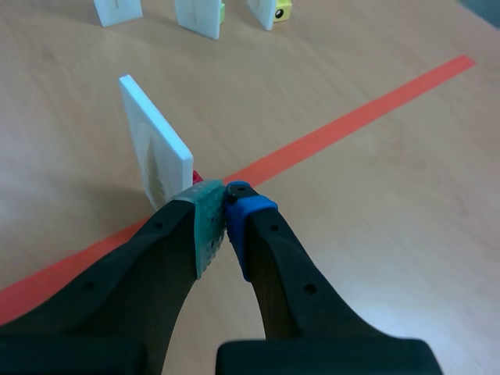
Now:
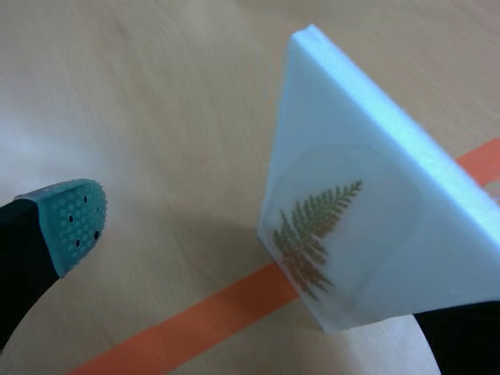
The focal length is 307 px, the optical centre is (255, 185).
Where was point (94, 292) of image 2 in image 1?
[27, 237]
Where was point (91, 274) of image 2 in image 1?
[25, 226]
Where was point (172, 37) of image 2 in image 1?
[91, 62]
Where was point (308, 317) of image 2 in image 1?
hidden
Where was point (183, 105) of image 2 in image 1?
[98, 112]
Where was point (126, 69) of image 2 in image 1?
[53, 85]
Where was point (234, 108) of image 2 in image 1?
hidden
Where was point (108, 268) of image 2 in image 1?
[39, 221]
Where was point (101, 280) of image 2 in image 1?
[33, 230]
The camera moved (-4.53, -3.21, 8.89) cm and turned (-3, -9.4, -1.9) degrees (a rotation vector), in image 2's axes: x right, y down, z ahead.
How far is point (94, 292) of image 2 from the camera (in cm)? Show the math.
Same point in image 1: (27, 237)
Lens distortion: small
Corrected for the turn = (27, 237) rotated by (3, 9.4, 1.9) degrees = (97, 210)
Parallax in y = 210 - 292 = -82 px
Pixels from centre = 210 - 185 = 25 px
Depth = (focal length * move down - pixels from centre * move ahead) / parallax = (307 * (-3.21) - 25 * 8.89) / (-82) = (-985.47 - 222.25) / (-82) = -1207.72 / (-82) = 14.7 cm
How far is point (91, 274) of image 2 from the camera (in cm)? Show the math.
Same point in image 1: (25, 226)
Lens distortion: small
Corrected for the turn = (25, 226) rotated by (3, 9.4, 1.9) degrees = (96, 200)
Parallax in y = 200 - 274 = -74 px
Pixels from centre = 200 - 185 = 15 px
Depth = (focal length * move down - pixels from centre * move ahead) / parallax = (307 * (-3.21) - 15 * 8.89) / (-74) = (-985.47 - 133.35) / (-74) = -1118.82 / (-74) = 15.1 cm
